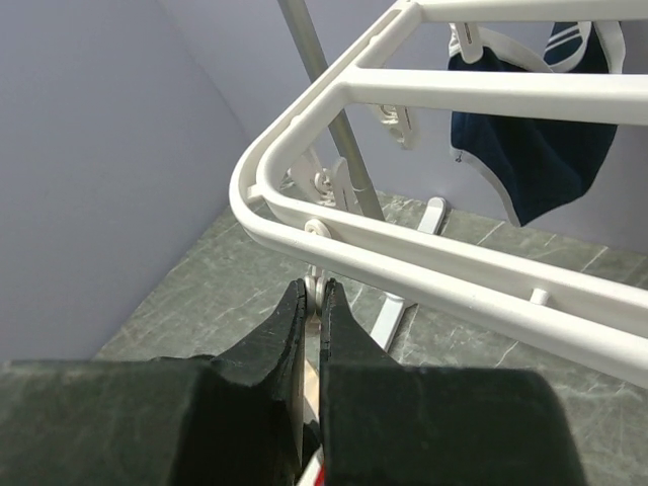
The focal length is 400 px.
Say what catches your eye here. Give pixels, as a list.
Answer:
- white clip hanger [469, 43]

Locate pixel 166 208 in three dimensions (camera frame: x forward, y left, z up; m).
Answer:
(0.903, 0.376, 0.075)

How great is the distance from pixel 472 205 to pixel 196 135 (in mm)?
625

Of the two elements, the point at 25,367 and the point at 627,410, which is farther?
the point at 627,410

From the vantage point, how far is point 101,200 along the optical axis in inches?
31.39

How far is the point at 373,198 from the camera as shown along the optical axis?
1.567 feet

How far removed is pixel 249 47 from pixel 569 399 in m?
0.747

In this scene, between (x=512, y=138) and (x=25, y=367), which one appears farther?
(x=512, y=138)

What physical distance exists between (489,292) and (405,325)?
1.742ft

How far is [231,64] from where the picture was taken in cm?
80.5

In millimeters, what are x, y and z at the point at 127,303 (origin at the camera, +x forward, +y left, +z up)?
(888, 460, -140)

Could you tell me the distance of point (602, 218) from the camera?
0.541 metres

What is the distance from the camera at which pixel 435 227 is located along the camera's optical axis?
0.690 metres

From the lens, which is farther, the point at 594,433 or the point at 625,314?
the point at 594,433

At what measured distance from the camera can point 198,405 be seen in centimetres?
3.8

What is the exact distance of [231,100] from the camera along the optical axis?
921 millimetres

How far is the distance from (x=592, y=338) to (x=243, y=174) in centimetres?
12.9

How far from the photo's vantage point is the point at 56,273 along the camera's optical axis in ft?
2.520
